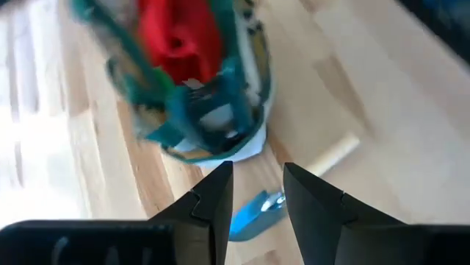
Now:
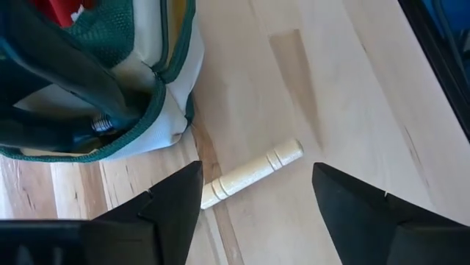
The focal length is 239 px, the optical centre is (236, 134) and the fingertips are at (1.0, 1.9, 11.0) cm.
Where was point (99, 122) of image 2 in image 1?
[230, 132]
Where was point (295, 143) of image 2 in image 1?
[352, 136]
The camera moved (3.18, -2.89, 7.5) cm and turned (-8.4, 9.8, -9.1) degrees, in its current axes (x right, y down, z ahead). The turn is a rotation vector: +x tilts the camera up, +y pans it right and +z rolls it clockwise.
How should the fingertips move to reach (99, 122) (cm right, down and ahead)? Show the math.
Same point in image 1: (230, 132)
Lens distortion: small
Without the rotation = (230, 132) rotated by (8.4, -9.8, 9.1) degrees = (192, 92)
Parallax in x = 192 - 99 = 93 px
Pixels from centre = 192 - 236 = -44 px
Depth = (focal length · move right - pixels from centre · move ahead) / parallax = (239 · 3.18 - (-44) · 7.5) / 93 = (760.02 - (-330)) / 93 = 1090.02 / 93 = 11.7 cm
Right of the camera = (x - centre x) · depth / focal length = (99 - 236) · 11.7 / 239 = -6.7 cm
Down from the camera = (y - centre y) · depth / focal length = (122 - 134) · 11.7 / 239 = -0.6 cm
Offset = (right, down, depth) - fingertips = (-6.7, -0.6, 11.7) - (1.0, 1.9, 11.0) = (-7.7, -2.5, 0.7) cm
Would the fingertips close on that exact spot? no
